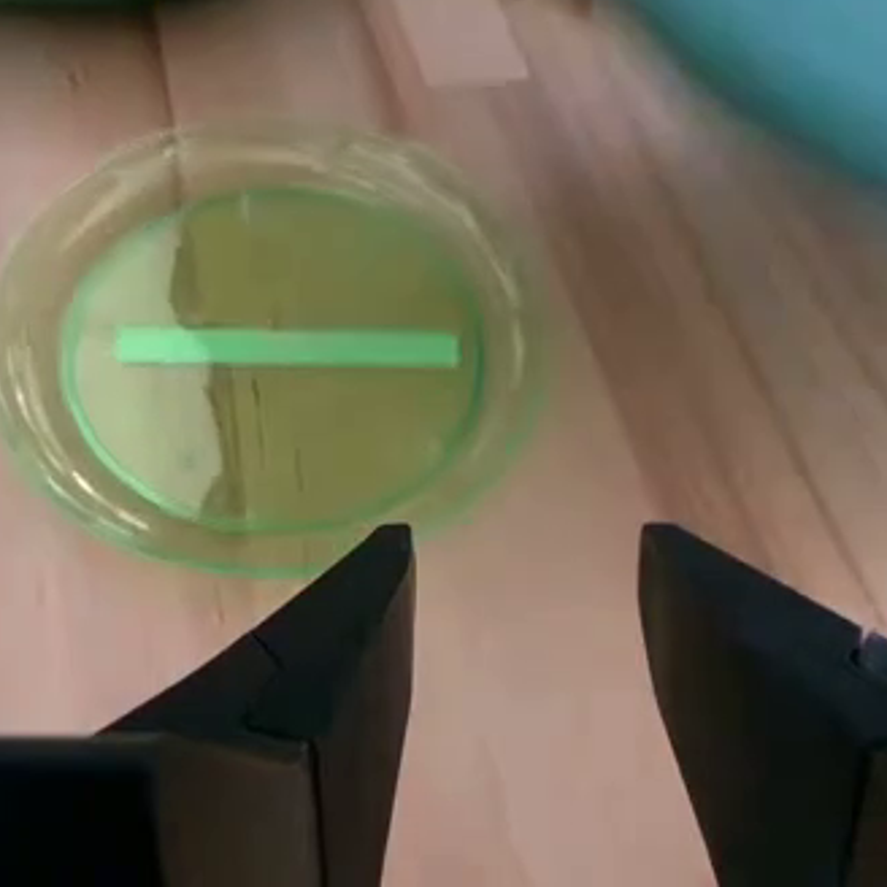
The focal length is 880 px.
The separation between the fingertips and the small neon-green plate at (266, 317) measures 17.0 centimeters.
